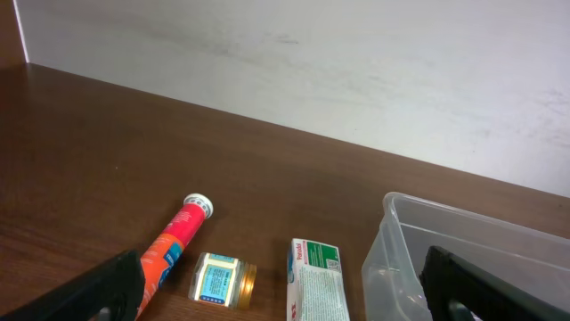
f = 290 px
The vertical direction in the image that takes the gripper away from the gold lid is up.
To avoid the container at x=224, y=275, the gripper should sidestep right.
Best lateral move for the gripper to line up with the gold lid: left.
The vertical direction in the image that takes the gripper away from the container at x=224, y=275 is up.
